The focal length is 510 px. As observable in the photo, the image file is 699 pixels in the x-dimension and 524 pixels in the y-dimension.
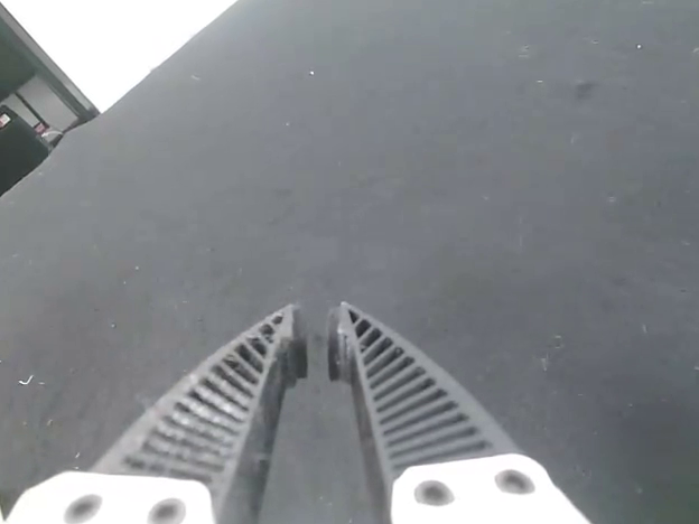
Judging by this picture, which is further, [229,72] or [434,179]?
[229,72]

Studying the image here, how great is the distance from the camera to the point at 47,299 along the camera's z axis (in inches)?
11.79

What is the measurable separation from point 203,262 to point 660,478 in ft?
0.714

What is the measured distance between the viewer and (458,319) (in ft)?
0.676

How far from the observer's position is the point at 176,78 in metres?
0.379

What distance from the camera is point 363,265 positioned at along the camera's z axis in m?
0.235

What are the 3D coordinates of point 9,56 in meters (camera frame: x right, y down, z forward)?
(-1.687, -1.021, 2.485)

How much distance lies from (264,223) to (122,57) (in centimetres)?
260.3

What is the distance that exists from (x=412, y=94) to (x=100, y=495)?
0.836 feet

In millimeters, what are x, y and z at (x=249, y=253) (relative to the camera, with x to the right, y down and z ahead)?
(-52, -4, 263)

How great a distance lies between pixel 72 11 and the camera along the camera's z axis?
2261mm

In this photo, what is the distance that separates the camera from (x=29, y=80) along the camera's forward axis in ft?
8.635

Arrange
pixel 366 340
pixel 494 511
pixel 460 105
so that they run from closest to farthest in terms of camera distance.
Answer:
1. pixel 494 511
2. pixel 366 340
3. pixel 460 105

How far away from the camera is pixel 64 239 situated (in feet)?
1.062

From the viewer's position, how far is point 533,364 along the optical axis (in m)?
0.188

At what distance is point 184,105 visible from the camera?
0.357m

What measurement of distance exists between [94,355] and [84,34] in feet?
8.581

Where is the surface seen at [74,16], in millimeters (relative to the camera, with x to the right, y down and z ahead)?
(-1246, -1115, 2277)

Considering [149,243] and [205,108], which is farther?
[205,108]

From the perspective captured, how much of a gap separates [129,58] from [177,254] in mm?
2559

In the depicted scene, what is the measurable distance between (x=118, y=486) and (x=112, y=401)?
0.626 feet

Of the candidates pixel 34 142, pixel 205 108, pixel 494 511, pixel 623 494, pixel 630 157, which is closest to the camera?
pixel 494 511

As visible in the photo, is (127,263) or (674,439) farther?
(127,263)
